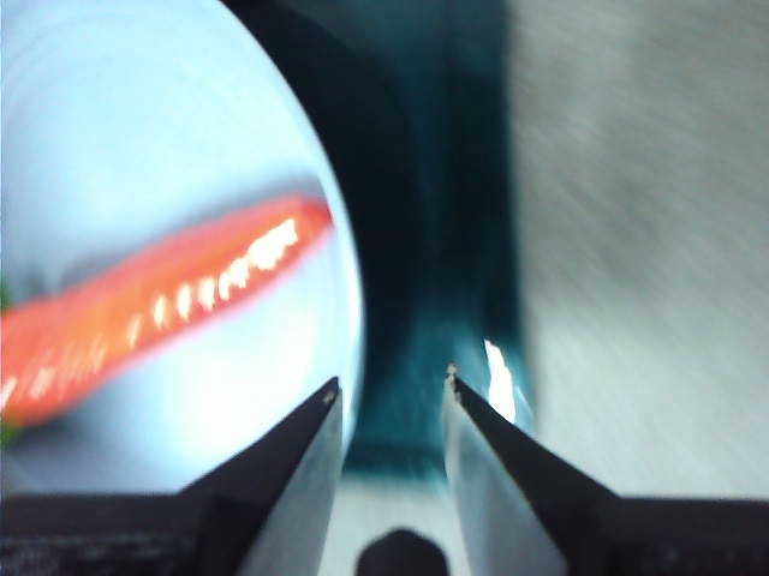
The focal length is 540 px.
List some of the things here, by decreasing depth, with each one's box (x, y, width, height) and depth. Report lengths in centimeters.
- white plate: [2, 0, 360, 491], 17.2 cm
- red chili pepper: [0, 196, 332, 230], 16.7 cm

